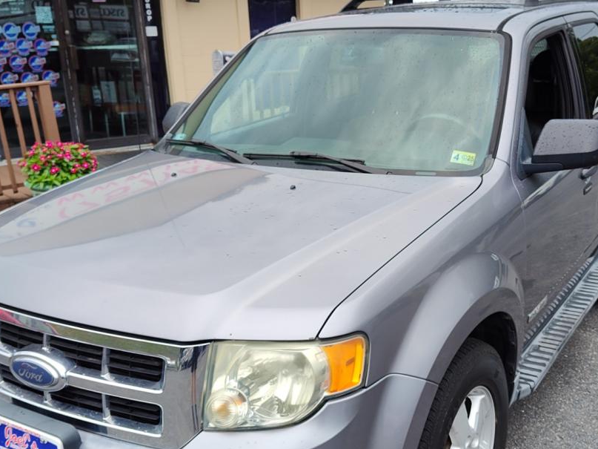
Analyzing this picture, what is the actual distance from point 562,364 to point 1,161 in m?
7.69

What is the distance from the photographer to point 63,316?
2.08 m

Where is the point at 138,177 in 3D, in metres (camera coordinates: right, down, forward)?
(-0.64, -0.18, 3.10)

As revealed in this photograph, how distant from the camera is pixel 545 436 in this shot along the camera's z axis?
10.6 ft

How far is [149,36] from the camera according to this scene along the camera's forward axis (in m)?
10.6

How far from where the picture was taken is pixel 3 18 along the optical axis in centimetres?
943

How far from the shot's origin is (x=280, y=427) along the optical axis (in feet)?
6.28

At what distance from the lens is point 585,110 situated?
12.0ft

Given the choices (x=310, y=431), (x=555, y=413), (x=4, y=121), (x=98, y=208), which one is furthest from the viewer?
(x=4, y=121)

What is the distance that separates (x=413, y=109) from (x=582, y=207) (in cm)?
110

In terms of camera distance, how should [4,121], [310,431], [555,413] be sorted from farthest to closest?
[4,121] > [555,413] > [310,431]

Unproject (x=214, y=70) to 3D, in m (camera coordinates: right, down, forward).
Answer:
(-1.09, -2.00, 10.11)

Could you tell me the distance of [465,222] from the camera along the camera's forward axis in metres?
2.42

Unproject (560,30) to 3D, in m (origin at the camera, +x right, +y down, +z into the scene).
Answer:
(1.25, -0.93, 3.56)

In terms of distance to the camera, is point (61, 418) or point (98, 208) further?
point (98, 208)

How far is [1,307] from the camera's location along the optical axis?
225 cm

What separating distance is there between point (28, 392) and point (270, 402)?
79cm

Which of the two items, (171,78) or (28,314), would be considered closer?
(28,314)

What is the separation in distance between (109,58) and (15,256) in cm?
839

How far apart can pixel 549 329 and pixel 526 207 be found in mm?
864

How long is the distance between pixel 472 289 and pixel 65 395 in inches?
49.5

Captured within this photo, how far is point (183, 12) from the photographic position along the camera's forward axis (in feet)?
35.0

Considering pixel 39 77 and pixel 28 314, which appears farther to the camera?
pixel 39 77
